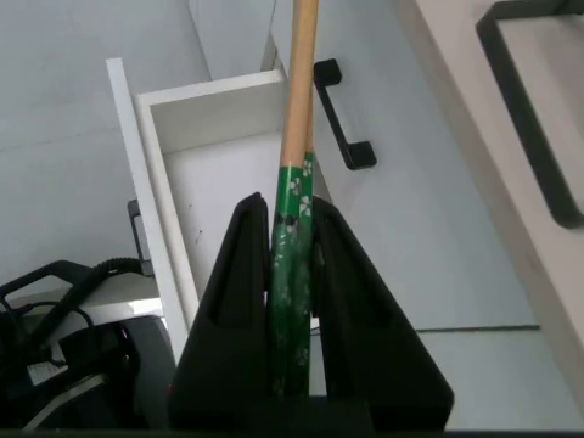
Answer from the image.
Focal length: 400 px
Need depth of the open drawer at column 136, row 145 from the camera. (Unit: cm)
40.9 centimetres.

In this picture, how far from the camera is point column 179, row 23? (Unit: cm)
105.4 centimetres.

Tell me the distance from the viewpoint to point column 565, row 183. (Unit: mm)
180 millimetres.

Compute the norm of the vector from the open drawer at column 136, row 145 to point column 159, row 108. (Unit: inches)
3.2 inches.

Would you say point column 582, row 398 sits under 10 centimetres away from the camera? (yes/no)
No.

